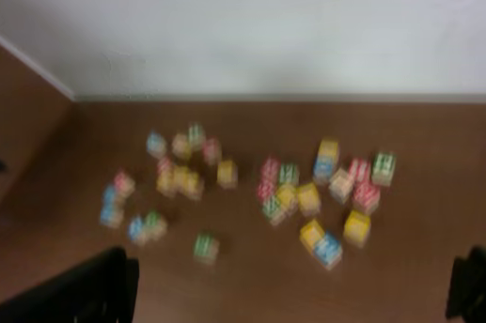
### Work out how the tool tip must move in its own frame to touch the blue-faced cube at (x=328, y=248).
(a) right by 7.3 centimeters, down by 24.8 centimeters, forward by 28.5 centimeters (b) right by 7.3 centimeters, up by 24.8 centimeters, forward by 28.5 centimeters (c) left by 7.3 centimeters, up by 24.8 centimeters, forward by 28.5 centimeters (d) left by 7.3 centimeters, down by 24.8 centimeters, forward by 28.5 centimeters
a

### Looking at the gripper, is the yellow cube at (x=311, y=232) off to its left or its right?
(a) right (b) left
a

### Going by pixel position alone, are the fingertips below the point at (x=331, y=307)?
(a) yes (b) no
b

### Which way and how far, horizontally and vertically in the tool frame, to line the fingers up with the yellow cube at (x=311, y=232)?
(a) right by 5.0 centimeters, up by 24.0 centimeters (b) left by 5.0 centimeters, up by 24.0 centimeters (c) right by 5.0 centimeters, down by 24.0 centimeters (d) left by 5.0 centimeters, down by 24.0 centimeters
c

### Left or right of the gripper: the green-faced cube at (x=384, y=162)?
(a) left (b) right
b

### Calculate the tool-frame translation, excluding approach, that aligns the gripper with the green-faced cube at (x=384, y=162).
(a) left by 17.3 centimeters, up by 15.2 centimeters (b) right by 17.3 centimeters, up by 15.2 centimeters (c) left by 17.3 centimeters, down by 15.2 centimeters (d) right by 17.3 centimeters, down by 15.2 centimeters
d

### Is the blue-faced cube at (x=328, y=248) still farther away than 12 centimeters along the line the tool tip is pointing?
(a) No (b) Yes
b

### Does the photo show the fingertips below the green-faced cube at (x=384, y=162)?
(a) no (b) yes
b

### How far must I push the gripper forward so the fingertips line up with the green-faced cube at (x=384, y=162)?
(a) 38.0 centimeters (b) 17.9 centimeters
a

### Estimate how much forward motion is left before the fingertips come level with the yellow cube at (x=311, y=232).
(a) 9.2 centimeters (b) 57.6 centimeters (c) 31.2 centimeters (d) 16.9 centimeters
c

